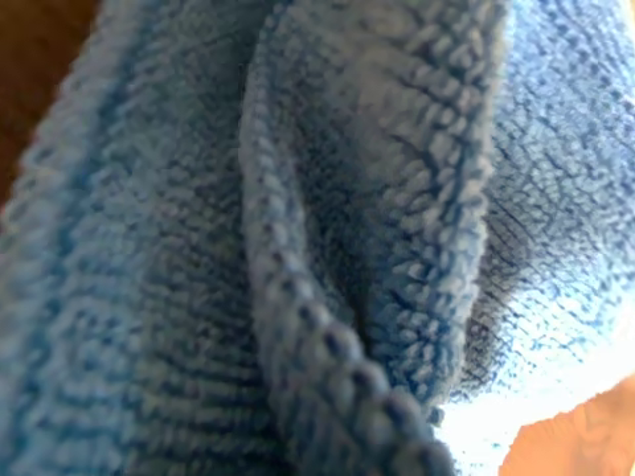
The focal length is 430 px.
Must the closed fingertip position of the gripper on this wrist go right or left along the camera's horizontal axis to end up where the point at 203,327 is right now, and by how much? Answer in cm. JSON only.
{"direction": "left", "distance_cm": 2.3}

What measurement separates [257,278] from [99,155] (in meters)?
0.03

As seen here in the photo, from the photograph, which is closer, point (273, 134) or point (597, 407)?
point (273, 134)

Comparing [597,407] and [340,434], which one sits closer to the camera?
[340,434]

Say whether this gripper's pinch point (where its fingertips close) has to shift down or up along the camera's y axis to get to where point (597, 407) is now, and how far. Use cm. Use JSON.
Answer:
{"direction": "down", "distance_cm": 12.1}

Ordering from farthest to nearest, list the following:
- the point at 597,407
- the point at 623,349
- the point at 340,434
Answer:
the point at 597,407, the point at 623,349, the point at 340,434

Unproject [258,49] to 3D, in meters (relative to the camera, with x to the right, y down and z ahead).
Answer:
(-0.009, -0.030, 0.068)

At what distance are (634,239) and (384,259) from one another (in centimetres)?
4.6

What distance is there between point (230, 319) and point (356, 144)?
3.4 cm

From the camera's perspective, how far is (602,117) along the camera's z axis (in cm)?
7.2

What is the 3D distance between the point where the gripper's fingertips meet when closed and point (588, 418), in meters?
0.36

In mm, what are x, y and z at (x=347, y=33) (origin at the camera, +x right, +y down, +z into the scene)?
(5, -31, 64)

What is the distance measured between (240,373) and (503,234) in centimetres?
5.1

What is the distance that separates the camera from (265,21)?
0.07 meters

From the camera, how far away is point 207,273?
2.67 inches

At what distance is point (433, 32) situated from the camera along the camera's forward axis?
0.199 ft

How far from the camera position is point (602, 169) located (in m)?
0.07

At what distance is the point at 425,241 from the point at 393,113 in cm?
2.0

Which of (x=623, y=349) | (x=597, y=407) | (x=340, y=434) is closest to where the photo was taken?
(x=340, y=434)

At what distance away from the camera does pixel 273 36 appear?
67mm

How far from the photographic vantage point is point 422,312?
68 millimetres

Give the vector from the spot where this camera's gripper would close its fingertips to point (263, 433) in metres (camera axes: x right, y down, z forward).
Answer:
(-0.014, -0.004, -0.029)

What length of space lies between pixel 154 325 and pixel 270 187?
26 millimetres

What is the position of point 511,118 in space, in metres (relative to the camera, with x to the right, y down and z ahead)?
(0.033, -0.020, 0.070)

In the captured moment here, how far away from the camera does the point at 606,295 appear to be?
7.4cm

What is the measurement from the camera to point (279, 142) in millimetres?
70
